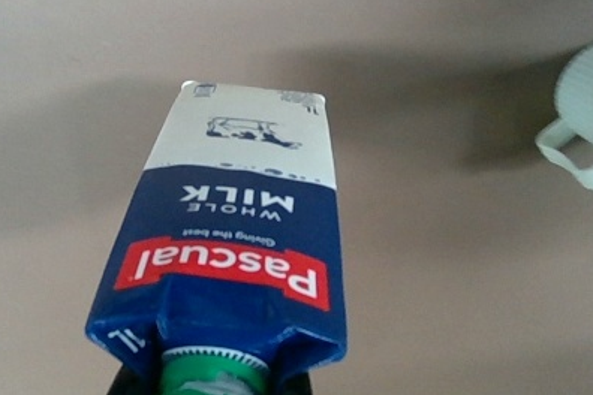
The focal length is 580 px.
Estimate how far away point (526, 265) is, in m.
0.512
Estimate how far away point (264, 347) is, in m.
0.137
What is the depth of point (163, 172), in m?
0.190
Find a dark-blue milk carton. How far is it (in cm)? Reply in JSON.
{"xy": [219, 301], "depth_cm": 14.1}
